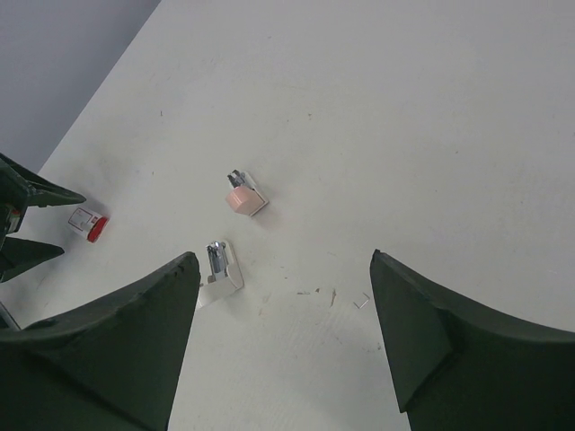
Of the spot at (341, 217) and the spot at (367, 75), the one with the larger depth is the spot at (367, 75).
As far as I can tell, the spot at (544, 163) is 283 mm from the camera.
The camera is separated from the spot at (87, 258) by 475 mm.
A straight line from the spot at (259, 289) to the spot at (341, 217) would be 108 mm long.
Seen from the camera, the spot at (432, 148) lies at a depth of 330 mm.
